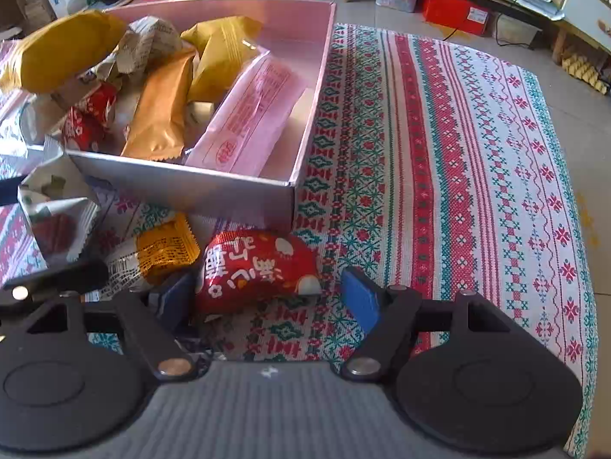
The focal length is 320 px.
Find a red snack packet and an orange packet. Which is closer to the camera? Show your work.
Red snack packet: pixel (248, 267), depth ≈ 13.6 cm
Orange packet: pixel (157, 127), depth ≈ 17.5 cm
Compare the depths: 13.6 < 17.5
Closer: red snack packet
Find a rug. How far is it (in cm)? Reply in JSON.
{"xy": [437, 185], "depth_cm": 18.6}
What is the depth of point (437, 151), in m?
0.203
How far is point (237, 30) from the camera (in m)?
0.207
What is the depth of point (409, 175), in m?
0.192
